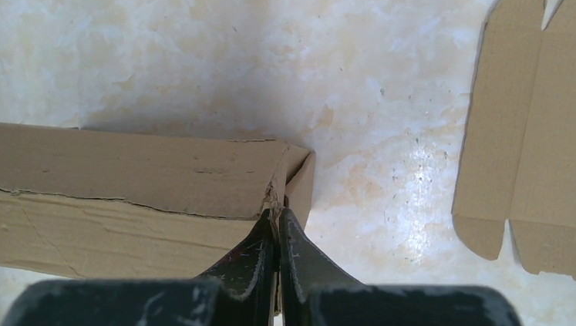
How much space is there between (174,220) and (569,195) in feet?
1.123

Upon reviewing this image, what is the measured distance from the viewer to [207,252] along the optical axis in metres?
0.154

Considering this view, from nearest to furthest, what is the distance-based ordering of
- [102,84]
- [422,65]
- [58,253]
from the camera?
1. [58,253]
2. [422,65]
3. [102,84]

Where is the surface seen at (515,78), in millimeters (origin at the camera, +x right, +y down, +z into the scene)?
(205, -76, 298)

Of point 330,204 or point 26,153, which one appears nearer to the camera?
point 26,153

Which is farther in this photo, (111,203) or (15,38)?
(15,38)

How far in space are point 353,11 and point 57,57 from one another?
1.045ft

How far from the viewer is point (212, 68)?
33.9cm

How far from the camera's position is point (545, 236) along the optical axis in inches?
11.98

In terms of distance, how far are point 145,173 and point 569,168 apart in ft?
1.153

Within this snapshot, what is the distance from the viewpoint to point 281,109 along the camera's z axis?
33.3cm

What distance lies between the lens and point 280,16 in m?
0.325

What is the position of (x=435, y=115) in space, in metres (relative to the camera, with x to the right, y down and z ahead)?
(0.138, -0.044, 0.312)

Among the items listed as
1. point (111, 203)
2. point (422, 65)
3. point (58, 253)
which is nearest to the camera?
point (111, 203)

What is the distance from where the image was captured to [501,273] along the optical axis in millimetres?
316

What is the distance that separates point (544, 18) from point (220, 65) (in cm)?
29.8

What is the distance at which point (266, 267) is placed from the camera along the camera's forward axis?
0.274 feet

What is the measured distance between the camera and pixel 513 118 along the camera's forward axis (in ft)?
0.988

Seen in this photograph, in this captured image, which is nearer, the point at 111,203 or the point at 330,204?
the point at 111,203

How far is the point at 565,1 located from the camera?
0.945 feet

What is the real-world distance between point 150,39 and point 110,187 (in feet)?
0.786

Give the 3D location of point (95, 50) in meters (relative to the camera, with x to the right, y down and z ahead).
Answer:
(-0.206, -0.120, 0.356)

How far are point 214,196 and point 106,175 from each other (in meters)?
0.062
